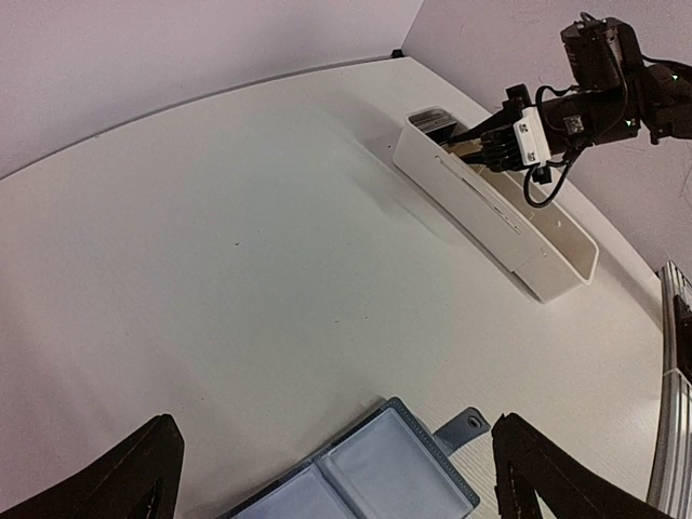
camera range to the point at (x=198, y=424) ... 8 inches
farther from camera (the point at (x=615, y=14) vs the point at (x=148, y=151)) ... The point at (x=615, y=14)
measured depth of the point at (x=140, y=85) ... 13 inches
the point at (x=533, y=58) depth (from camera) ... 22 inches
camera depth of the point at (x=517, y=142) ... 11 inches
